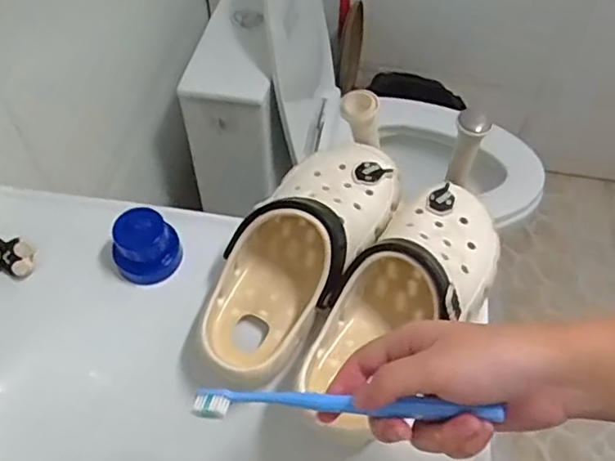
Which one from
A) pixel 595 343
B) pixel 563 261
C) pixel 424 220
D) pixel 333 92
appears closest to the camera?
pixel 595 343

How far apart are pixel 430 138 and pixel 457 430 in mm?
1097

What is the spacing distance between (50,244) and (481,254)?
15.34 inches

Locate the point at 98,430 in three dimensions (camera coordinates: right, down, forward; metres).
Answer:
(-0.183, 0.176, 0.521)

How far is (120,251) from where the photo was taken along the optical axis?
0.522m

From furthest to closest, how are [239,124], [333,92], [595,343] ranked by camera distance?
[333,92] > [239,124] > [595,343]

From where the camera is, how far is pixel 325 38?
1247 millimetres

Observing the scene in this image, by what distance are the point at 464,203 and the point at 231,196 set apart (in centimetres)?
60.0

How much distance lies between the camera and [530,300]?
153.6cm

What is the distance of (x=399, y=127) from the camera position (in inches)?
52.10

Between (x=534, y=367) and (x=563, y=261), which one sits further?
(x=563, y=261)

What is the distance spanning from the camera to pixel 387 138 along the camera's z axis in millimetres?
1371

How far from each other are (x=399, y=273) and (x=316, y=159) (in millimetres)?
131

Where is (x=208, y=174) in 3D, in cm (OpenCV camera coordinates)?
(-17.3, -9.8, 103.7)

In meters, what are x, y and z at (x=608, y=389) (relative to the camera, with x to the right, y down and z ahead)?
(0.144, 0.076, 0.284)

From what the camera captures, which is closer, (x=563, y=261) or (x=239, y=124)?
(x=239, y=124)

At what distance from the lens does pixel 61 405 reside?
1.694ft

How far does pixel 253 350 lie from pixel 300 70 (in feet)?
2.845

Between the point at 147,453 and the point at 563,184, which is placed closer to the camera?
the point at 147,453

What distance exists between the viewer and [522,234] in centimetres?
162.1

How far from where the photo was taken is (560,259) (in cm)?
159.6

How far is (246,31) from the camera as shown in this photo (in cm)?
104.8

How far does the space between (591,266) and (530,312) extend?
23.5 centimetres
